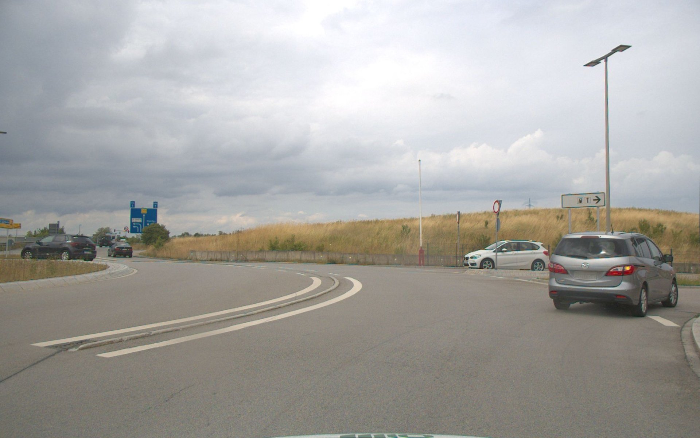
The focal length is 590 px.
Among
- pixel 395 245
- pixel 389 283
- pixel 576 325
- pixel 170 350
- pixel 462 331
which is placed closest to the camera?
pixel 170 350

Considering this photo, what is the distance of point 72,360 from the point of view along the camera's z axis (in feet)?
22.8

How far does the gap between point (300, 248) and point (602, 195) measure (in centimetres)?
2473

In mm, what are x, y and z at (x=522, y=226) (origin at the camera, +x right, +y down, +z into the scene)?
(14236, 871, 50207)

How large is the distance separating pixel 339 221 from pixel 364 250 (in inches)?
681

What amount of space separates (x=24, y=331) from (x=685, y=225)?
2276 inches

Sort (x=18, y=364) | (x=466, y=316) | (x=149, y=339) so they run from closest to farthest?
(x=18, y=364) → (x=149, y=339) → (x=466, y=316)

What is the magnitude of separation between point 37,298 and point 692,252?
4792cm

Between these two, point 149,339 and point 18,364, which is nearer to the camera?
point 18,364

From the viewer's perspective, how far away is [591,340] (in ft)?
28.1

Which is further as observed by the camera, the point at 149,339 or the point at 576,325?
the point at 576,325

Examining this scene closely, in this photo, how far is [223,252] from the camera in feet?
156

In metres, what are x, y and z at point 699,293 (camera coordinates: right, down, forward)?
(10.52, 2.27, 17.99)

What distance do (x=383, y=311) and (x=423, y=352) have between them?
166 inches

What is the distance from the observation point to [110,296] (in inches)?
543

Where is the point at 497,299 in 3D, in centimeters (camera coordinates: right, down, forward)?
(350, 197, 1455)

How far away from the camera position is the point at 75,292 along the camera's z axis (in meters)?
14.3

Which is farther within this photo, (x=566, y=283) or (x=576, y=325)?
(x=566, y=283)

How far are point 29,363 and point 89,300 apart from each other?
6298mm

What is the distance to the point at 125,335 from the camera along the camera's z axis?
8599 millimetres

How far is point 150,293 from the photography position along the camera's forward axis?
47.2ft

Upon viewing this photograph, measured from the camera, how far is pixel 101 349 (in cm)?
758

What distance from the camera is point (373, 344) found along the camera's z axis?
8140mm
